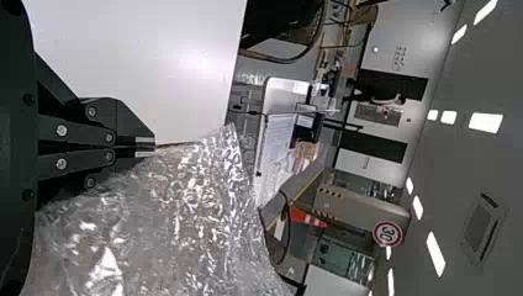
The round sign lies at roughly 447 cm from the camera.
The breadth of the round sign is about 46 cm.
